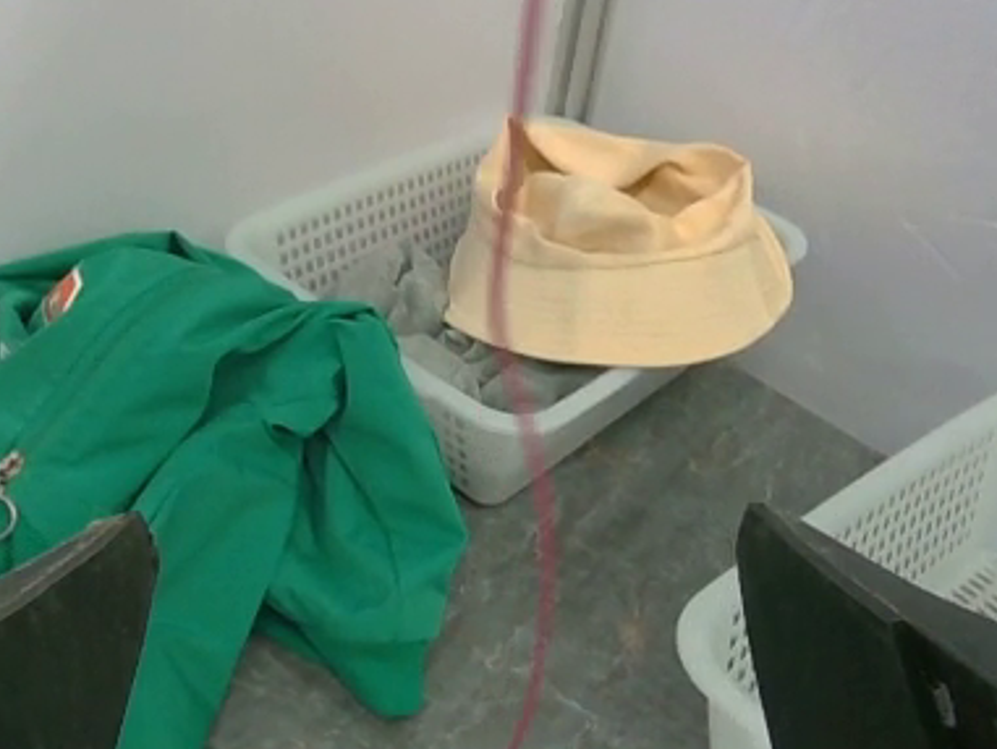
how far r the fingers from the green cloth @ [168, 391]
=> 14.1 in
